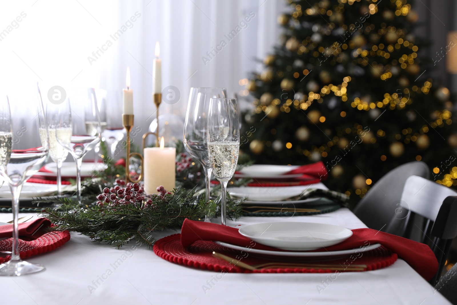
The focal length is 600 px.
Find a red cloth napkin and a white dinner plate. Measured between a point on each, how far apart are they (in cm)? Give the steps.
Red cloth napkin: pixel (356, 240), depth ≈ 96.5 cm
White dinner plate: pixel (302, 253), depth ≈ 92.6 cm
Offset across the image ≈ 9.3 cm
Depth offset = 96.5 - 92.6 = 3.9 cm
Total distance = sqrt(offset across the image^2 + depth offset^2) = sqrt(9.3^2 + 3.9^2) = 10.1 cm
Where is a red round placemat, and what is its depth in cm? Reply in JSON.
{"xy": [218, 265], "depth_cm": 90.2}
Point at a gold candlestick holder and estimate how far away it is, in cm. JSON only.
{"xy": [128, 129], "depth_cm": 137.1}
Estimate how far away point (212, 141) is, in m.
1.056
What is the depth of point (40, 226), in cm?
100.4
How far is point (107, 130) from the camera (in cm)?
156.5
